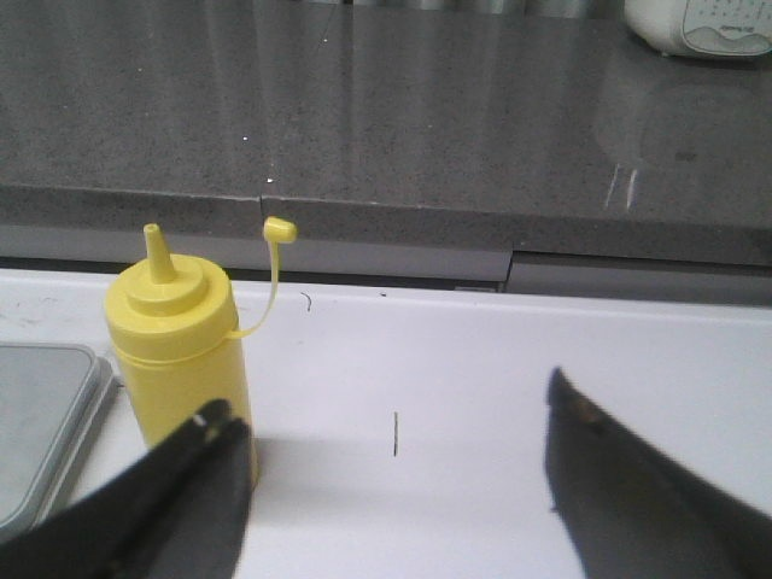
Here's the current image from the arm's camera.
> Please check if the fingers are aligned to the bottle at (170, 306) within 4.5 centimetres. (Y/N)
N
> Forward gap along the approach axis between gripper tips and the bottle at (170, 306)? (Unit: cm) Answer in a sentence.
Along the gripper's pointing direction, the bottle at (170, 306) lies ahead of the fingertips by 15.7 centimetres.
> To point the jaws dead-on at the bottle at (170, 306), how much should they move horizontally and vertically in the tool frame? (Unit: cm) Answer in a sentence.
It's 10.3 centimetres left and 4.0 centimetres down in the gripper's frame.
